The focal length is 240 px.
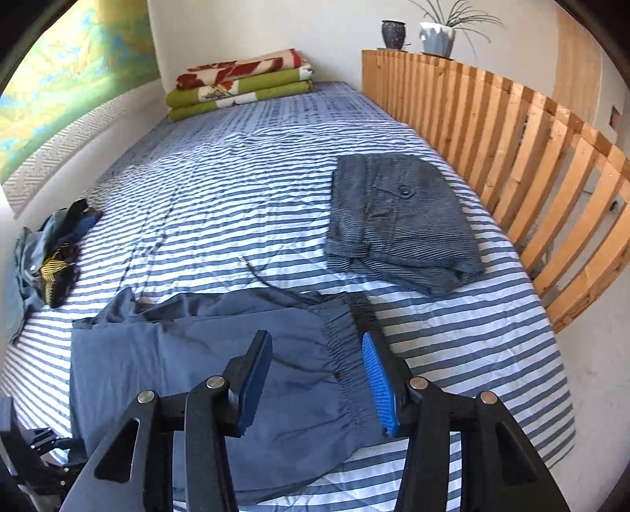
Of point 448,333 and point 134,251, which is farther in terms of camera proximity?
point 134,251

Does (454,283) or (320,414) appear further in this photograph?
(454,283)

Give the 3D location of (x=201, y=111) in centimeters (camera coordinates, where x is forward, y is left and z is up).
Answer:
(104.3, 64.4, 91.1)

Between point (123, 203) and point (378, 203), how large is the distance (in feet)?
2.186

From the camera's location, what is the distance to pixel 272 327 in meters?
0.237

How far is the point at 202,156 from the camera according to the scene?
1.955 ft

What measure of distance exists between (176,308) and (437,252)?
328 mm

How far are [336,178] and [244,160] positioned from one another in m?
0.298

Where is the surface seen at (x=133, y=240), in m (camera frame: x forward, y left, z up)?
(0.398, 0.378, 0.064)

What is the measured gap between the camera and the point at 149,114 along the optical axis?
42.11 inches

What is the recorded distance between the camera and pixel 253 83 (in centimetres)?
96.7

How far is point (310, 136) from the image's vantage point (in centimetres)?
58.9

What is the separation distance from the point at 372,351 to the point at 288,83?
4.528 ft

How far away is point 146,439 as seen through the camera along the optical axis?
4.3cm

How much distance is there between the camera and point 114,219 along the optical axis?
464 mm

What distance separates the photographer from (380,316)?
0.269m

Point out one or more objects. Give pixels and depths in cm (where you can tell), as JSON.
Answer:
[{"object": "elastic waistband", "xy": [347, 355], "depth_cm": 21.5}, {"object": "loose drawstring", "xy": [269, 284], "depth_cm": 30.1}, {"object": "folded grey checked garment", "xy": [398, 221], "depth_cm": 30.3}, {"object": "bed", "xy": [244, 189], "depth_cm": 44.7}, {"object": "slatted wooden rail", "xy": [524, 146]}]

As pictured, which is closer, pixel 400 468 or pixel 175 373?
pixel 400 468
